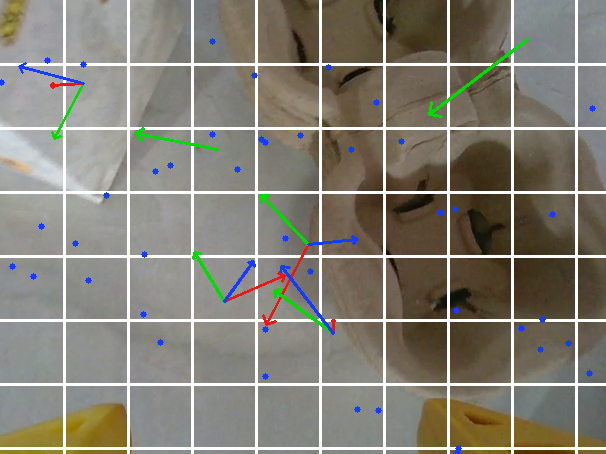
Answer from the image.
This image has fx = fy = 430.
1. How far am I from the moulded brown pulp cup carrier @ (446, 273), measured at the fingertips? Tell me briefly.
13.6 cm.
